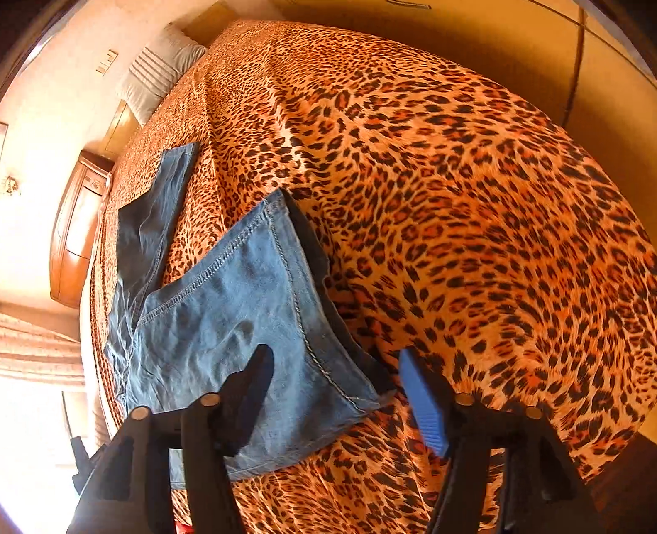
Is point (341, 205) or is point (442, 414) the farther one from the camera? point (341, 205)
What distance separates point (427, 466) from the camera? about 11.9 centimetres
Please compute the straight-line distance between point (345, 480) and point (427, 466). about 6.6 centimetres
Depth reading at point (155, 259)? about 33.0 centimetres
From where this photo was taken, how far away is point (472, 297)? about 13.4 centimetres
